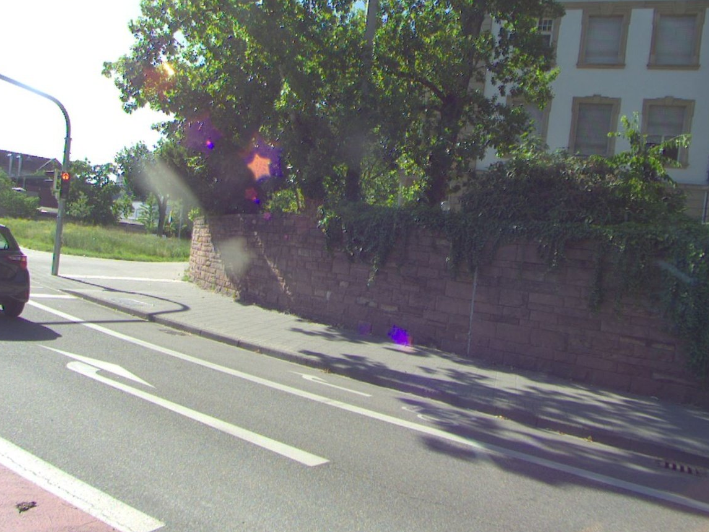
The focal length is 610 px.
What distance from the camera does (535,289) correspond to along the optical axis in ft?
35.2

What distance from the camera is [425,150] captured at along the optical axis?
59.4 feet

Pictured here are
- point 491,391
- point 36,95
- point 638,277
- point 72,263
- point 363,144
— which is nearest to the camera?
point 491,391

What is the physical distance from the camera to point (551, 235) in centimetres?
1059

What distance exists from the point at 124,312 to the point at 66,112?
8805mm

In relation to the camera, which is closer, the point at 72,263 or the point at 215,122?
the point at 215,122

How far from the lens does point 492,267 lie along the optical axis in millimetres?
11261

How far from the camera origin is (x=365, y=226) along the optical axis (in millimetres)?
13184

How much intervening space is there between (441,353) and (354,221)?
3.41 m

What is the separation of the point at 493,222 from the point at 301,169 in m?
5.33

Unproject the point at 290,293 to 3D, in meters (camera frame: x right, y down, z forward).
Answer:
(-1.61, 0.64, 15.13)

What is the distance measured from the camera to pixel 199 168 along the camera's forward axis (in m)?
18.6

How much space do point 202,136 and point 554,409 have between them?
1299 cm

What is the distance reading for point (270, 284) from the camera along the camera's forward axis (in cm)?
1586

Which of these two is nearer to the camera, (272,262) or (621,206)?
(621,206)

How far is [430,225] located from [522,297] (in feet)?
7.37

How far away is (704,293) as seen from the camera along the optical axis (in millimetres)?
9201

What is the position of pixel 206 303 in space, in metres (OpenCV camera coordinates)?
(-3.75, 0.92, 15.19)

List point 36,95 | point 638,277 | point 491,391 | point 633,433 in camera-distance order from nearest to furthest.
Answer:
point 633,433 → point 491,391 → point 638,277 → point 36,95

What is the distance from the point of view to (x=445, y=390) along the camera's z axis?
27.9 feet

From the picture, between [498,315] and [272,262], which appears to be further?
[272,262]

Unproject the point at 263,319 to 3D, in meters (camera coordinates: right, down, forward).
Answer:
(-2.05, 1.14, 13.49)

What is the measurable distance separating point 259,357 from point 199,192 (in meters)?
9.78
